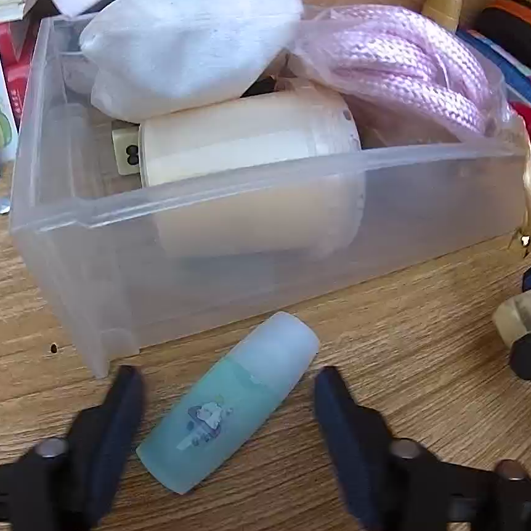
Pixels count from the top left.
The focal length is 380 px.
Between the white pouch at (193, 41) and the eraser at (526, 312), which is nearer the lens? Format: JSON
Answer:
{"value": "white pouch"}
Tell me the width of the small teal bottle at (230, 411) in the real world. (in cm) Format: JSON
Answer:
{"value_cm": 2.4}
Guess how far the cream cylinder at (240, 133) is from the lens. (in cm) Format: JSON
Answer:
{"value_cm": 10.7}
